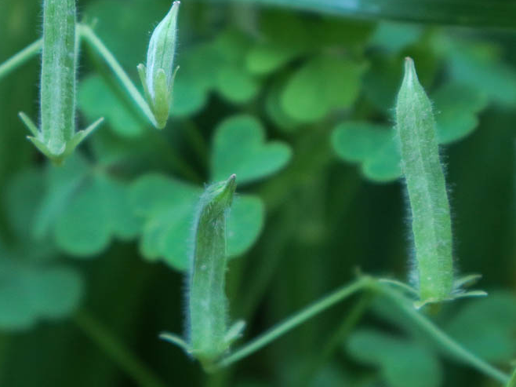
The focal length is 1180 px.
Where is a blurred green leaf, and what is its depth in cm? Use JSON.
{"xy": [383, 136], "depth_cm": 10.0}
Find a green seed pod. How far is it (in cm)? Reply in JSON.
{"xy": [424, 188], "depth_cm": 7.2}
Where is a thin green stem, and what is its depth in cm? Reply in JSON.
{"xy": [293, 321], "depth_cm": 8.4}
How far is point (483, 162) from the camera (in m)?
0.128
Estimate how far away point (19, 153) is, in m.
0.121
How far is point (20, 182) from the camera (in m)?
0.116
